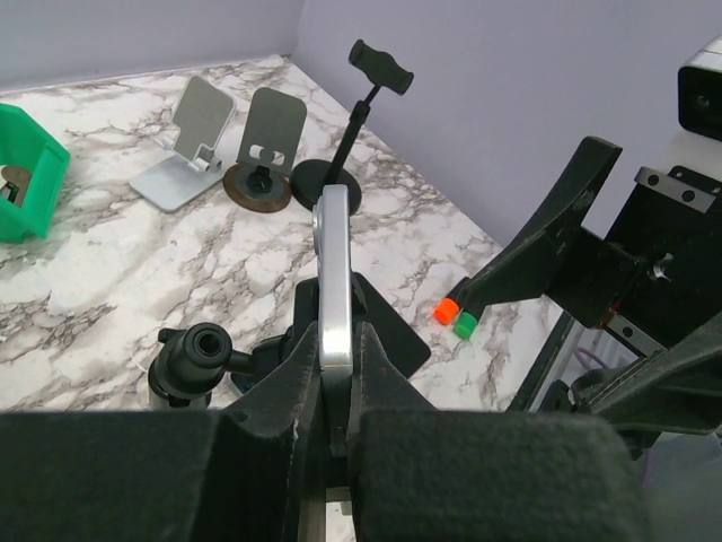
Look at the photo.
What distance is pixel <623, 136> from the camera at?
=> 62.0 centimetres
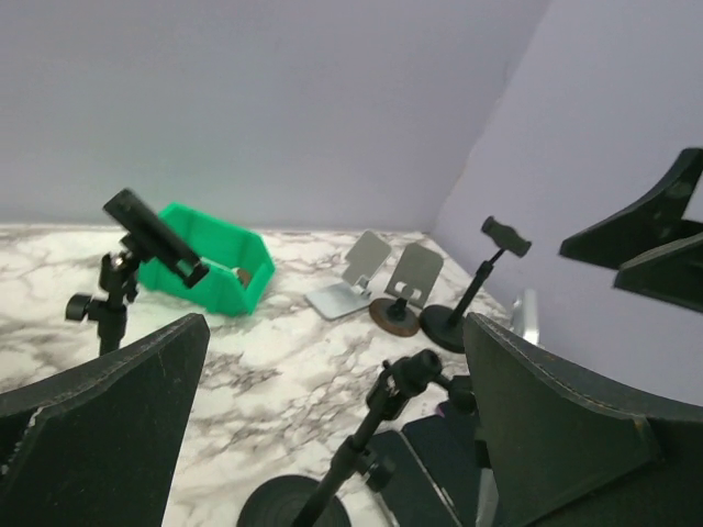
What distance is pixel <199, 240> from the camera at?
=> 66.8 centimetres
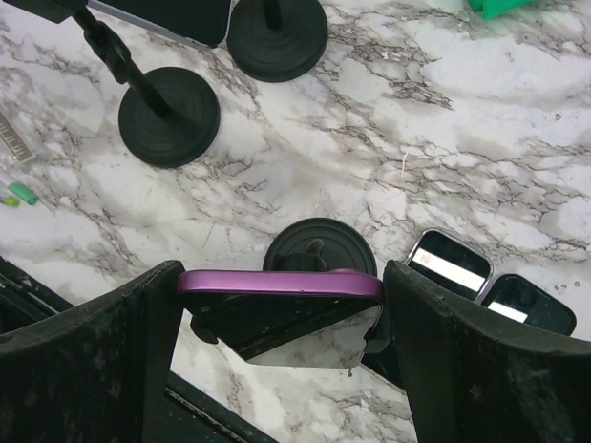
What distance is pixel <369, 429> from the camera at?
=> 35.1 centimetres
